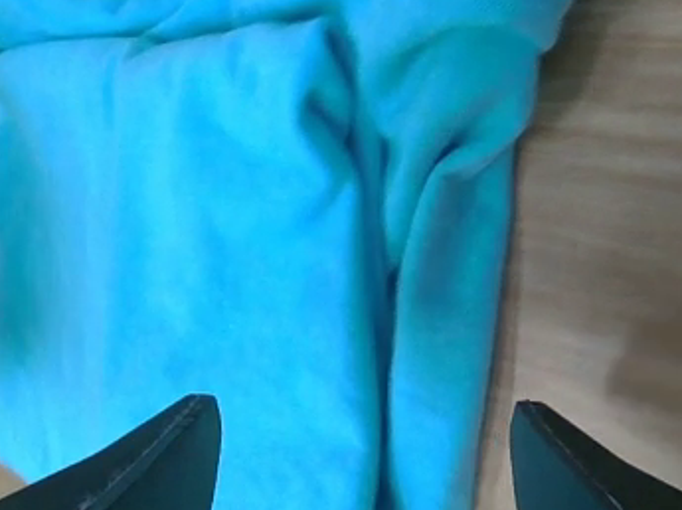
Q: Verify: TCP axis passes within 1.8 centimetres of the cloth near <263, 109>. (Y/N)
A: N
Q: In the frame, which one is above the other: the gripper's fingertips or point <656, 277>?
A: Point <656, 277>
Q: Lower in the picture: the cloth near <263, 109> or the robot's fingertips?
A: The robot's fingertips
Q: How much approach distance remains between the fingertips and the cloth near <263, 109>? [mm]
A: Around 59 millimetres
